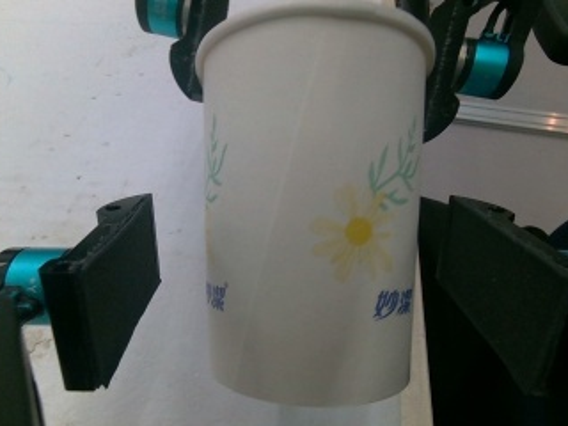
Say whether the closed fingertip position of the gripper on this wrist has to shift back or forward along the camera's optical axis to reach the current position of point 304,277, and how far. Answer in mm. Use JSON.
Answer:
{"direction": "back", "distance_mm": 28}

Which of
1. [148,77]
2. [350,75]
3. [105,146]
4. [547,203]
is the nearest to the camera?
[350,75]

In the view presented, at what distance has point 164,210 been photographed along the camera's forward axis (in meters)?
0.23

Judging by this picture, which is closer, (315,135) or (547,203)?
(315,135)

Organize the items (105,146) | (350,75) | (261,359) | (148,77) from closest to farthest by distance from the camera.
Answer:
(350,75)
(261,359)
(105,146)
(148,77)

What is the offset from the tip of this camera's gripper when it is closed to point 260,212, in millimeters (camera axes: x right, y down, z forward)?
(-9, -8, -28)

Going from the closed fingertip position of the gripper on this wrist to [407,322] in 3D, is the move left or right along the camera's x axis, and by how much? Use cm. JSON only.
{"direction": "right", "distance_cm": 2.6}

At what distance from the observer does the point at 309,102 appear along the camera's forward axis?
6.9cm

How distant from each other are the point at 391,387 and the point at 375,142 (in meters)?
0.06

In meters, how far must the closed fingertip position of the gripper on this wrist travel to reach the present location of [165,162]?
0.17

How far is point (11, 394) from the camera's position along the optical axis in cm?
4.6

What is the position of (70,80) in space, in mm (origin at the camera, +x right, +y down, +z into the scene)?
(-175, -108, 304)

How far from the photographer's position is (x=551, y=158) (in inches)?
40.86

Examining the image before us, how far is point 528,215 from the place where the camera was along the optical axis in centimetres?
93.5

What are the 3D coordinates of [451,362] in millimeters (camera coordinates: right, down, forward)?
(85, 76, 199)

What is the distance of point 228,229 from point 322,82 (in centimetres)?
4.1

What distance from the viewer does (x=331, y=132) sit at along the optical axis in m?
0.07

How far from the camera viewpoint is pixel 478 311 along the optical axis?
8.5cm

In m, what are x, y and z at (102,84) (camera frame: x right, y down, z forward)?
(-0.146, -0.103, 0.301)

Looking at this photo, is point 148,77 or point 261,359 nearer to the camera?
point 261,359

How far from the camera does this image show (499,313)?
3.11 inches

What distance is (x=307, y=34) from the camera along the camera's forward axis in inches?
2.65

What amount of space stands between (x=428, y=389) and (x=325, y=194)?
14.5 cm

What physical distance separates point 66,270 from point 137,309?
0.03m

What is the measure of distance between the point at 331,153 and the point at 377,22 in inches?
0.96

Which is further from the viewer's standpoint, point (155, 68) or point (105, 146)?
point (155, 68)
